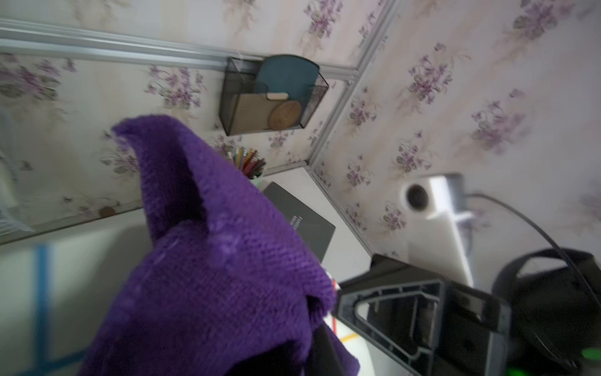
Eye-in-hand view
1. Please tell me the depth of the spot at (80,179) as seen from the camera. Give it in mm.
approx. 470 mm
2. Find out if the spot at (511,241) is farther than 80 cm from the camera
no
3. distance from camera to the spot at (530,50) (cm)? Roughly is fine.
approx. 46 cm
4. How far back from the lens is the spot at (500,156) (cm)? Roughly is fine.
approx. 53 cm
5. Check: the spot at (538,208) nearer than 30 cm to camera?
no
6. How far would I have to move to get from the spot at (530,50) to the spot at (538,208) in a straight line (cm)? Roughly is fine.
approx. 34 cm
